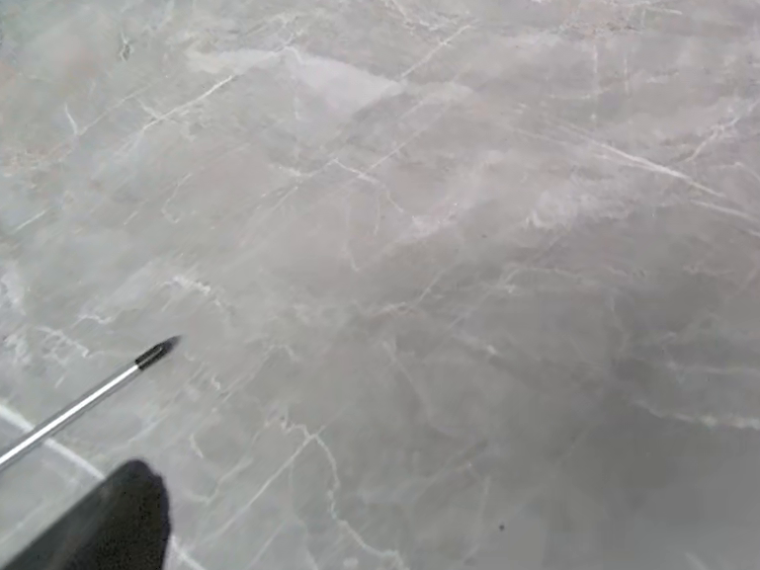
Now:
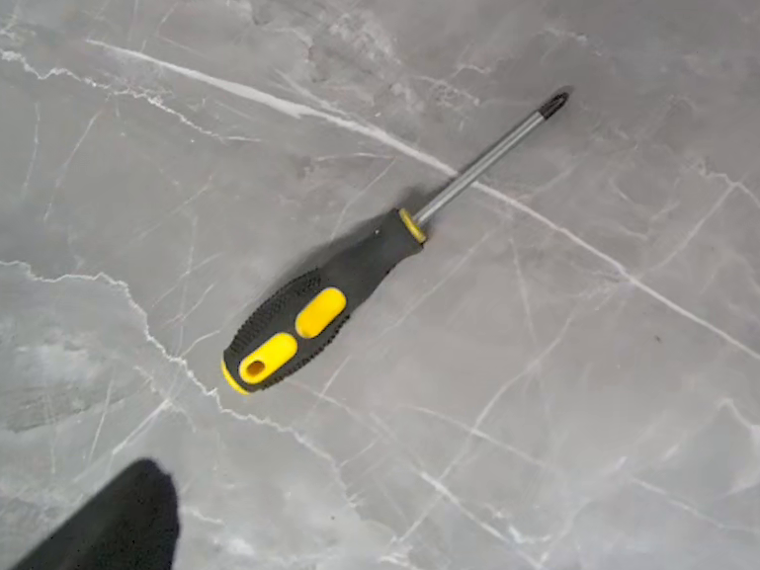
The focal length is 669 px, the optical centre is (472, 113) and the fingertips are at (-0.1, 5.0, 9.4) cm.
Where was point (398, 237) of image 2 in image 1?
out of view
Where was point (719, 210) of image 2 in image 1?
[290, 467]
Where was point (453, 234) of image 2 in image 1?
[5, 505]
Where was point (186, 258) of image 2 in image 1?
out of view
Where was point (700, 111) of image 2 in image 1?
[296, 359]
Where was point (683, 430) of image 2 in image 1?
out of view
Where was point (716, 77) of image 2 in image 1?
[318, 325]
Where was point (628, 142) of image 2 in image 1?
[219, 393]
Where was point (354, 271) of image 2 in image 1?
out of view
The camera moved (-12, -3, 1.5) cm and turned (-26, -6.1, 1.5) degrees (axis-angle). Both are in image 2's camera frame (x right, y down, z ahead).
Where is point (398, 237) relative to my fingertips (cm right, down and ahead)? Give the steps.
Match in image 1: out of view, so can't triangulate
Depth by eye ≈ 24.3 cm
Right of the camera ≈ -2.7 cm
Down from the camera ≈ 4.2 cm
From the fingertips = (right, down, depth) − fingertips = (-2.7, 4.2, 24.3) − (-0.1, 5.0, 9.4) = (-2.6, -0.8, 14.9) cm
Between the fingers? no
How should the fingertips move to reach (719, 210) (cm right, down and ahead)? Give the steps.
Match in image 1: (290, 467)
Lens distortion: small
Without the rotation = (290, 467) rotated by (26, 6.1, -1.5) degrees = (386, 134)
Shift in x = 386 − 719 = -333 px
Pixels from centre = 386 − 472 = -86 px
Depth = (focal length × move right − pixels from centre × move ahead) / shift = (669 × (-12) − (-86) × 1.5) / (-333) = (-8028 − (-129)) / (-333) = -7899 / (-333) = 23.7 cm
Right of the camera ≈ 8.8 cm
Down from the camera ≈ 3.2 cm
From the fingertips = (right, down, depth) − fingertips = (8.8, 3.2, 23.7) − (-0.1, 5.0, 9.4) = (8.9, -1.8, 14.3) cm
Between the fingers? no
